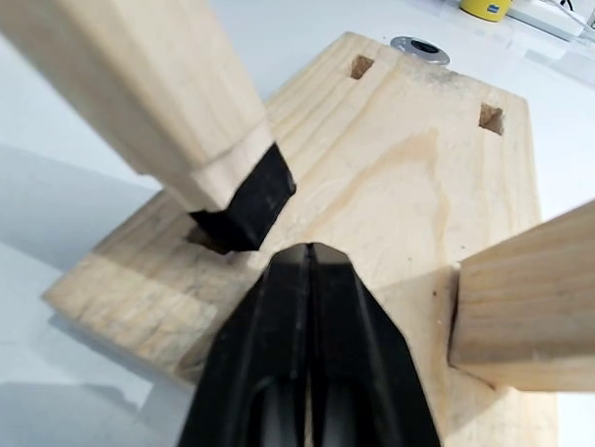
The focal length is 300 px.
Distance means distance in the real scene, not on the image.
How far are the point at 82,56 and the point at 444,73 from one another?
0.223 meters

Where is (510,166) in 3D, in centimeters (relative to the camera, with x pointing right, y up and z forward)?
(11.2, 3.0, 16.0)

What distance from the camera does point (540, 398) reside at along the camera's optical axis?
0.291 feet

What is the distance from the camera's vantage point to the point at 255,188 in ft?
0.315

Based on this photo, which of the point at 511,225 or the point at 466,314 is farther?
the point at 511,225

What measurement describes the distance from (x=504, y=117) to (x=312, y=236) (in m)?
0.163

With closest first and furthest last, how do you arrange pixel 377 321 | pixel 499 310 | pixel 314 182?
pixel 377 321 < pixel 499 310 < pixel 314 182

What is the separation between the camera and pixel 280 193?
0.106 meters

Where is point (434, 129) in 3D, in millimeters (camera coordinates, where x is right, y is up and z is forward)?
(76, 52, 170)

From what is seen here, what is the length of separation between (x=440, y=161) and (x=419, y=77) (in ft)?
0.280

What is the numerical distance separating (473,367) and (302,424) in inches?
2.21

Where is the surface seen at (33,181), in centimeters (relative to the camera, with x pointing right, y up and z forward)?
(-12.1, 1.9, 13.9)

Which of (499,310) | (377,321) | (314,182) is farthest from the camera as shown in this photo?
(314,182)

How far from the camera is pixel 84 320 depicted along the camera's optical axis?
8.3cm

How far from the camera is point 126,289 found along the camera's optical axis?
0.089m

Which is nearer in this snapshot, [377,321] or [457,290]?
[377,321]

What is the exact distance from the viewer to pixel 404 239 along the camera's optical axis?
4.70 inches

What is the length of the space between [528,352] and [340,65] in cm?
18.8

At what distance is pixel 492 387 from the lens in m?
0.089

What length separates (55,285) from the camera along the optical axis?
89 millimetres

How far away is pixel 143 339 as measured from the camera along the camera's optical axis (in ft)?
0.264

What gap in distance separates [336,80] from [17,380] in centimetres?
20.1

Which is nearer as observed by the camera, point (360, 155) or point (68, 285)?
point (68, 285)
